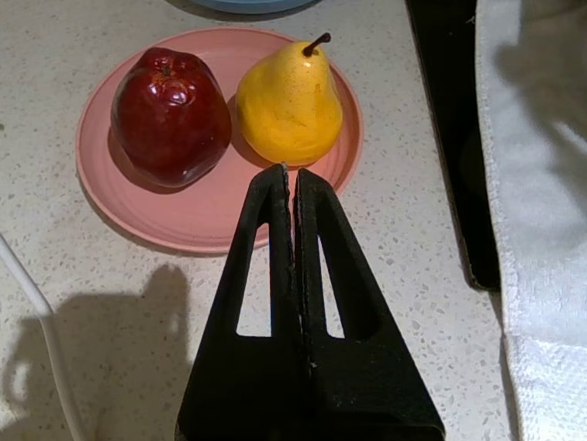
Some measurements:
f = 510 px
The straight-line distance between point (215,159) and the white towel at (576,247) is 8.8in.
The distance from the camera to the white towel at (576,247) is 12.6in.
When point (204,74) and point (373,196) are compared by camera distance, the farther is point (373,196).
When point (379,51) and point (132,372) are compared by distance to the camera, the closer is point (132,372).
